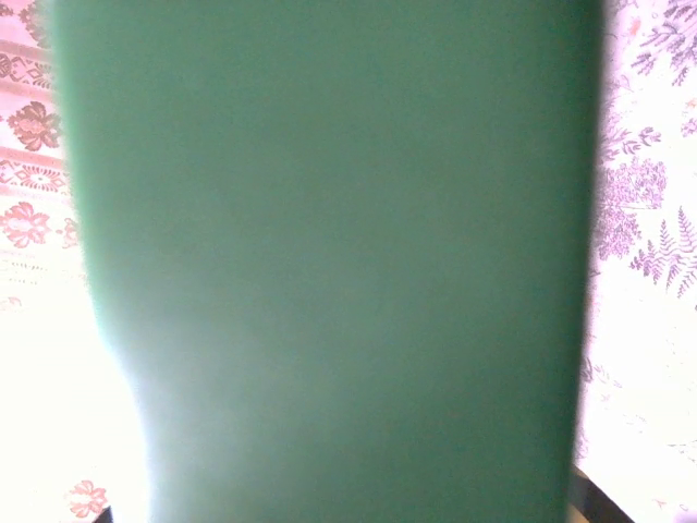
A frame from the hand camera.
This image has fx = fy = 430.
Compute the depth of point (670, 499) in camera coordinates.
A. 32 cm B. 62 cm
A. 32 cm
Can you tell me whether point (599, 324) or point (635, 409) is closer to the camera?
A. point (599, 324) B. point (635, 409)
B. point (635, 409)
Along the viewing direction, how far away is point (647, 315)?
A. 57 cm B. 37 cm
B. 37 cm
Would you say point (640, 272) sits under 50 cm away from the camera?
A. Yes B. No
A. Yes
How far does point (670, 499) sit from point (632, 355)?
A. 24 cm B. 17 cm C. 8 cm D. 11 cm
D. 11 cm
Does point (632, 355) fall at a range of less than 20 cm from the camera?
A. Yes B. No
B. No
